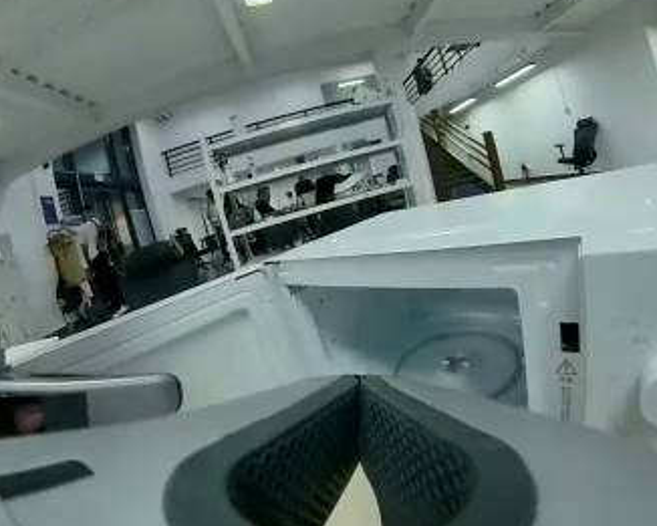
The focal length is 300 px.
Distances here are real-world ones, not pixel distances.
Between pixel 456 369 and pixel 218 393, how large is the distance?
1.020ft

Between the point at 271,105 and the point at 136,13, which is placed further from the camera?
the point at 271,105

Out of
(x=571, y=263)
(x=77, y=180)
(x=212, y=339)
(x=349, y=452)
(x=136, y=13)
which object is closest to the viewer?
(x=349, y=452)

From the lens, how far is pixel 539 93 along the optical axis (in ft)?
13.071

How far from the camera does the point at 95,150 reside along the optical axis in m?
4.343

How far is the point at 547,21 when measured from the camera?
9.172ft

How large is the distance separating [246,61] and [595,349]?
3637 millimetres

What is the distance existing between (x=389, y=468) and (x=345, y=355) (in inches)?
15.18

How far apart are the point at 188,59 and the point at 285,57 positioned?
1.064 m

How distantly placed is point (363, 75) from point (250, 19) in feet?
6.364

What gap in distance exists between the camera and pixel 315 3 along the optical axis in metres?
2.277

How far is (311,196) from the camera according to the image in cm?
337.9

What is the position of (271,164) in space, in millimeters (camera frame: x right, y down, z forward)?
(-616, -1023, 3079)

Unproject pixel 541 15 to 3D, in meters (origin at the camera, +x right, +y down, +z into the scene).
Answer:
(2.931, -3.416, 2.810)

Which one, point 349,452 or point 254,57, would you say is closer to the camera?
point 349,452

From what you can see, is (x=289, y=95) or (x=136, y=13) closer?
(x=136, y=13)

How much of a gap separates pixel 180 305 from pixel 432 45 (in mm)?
4103

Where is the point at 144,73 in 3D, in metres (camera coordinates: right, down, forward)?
(-2.000, -1.921, 2.623)

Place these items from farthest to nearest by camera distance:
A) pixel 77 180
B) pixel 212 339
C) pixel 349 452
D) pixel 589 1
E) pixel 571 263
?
pixel 77 180
pixel 589 1
pixel 212 339
pixel 571 263
pixel 349 452

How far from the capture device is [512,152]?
4.668m

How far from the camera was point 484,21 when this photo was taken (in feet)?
9.636

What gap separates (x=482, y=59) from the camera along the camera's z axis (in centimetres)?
397.7

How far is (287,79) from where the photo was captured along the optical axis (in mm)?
3898
